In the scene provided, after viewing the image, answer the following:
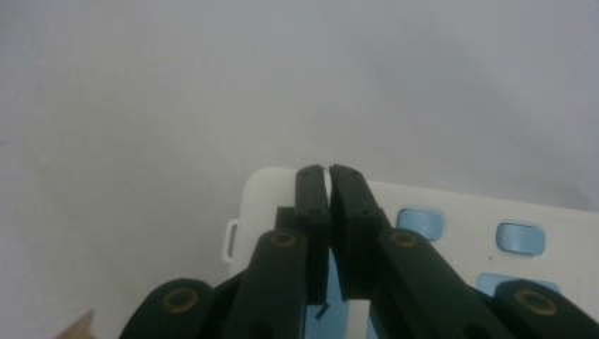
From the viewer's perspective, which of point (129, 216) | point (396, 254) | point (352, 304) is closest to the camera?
point (396, 254)

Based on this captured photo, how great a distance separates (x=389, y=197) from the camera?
12.9cm

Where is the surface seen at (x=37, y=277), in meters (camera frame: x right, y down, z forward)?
(-0.129, 0.054, 0.151)

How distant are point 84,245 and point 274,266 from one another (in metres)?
0.139

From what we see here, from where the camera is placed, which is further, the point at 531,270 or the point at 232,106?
the point at 232,106

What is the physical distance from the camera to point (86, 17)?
0.562 ft

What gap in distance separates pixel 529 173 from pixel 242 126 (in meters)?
0.154

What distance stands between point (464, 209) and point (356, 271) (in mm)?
76

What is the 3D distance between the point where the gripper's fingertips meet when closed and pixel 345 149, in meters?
0.055

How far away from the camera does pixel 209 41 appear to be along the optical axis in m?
0.170

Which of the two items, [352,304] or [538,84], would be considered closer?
[352,304]

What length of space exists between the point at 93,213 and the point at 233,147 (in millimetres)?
78

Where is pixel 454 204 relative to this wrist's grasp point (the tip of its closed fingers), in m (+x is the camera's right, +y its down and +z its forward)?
(0.056, 0.008, 0.016)

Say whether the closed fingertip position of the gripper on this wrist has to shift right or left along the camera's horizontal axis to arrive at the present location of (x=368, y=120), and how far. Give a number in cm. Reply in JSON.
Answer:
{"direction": "right", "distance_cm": 2.8}

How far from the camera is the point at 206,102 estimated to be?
0.165 m

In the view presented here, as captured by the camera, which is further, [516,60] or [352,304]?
[516,60]

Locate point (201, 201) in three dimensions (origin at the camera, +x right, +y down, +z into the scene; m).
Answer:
(-0.050, 0.016, 0.157)

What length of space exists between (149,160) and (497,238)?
167mm

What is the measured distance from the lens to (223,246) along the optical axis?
0.153 metres

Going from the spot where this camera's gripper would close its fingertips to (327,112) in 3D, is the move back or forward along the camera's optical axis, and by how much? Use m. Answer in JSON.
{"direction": "forward", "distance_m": 0.052}

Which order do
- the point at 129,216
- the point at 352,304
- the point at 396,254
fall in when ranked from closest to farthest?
the point at 396,254 < the point at 352,304 < the point at 129,216

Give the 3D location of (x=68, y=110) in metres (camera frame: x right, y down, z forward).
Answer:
(-0.123, -0.031, 0.163)

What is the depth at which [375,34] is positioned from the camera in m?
0.171

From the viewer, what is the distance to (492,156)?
16.2 cm

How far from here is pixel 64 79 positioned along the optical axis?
166 millimetres

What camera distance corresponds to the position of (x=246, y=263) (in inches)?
4.95

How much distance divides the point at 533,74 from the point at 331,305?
0.165m
